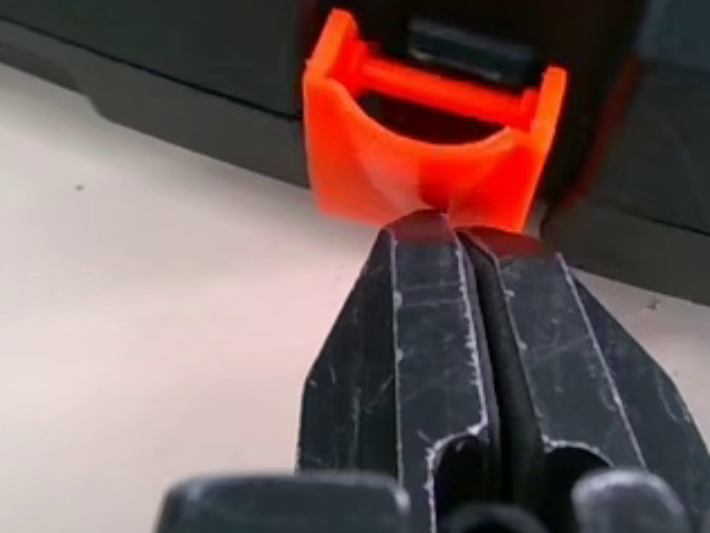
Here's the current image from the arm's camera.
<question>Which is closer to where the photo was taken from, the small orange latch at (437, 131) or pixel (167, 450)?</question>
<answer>The small orange latch at (437, 131), by the look of it.</answer>
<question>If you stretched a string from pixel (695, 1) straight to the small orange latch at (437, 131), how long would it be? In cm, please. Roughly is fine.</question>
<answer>My estimate is 3 cm.</answer>
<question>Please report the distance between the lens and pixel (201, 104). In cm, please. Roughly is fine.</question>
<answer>The depth is 13 cm.</answer>
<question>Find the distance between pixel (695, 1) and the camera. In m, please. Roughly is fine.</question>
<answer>0.09 m.</answer>
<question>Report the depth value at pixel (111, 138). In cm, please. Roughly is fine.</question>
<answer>15 cm or so.</answer>
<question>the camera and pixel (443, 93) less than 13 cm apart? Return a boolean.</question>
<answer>True</answer>
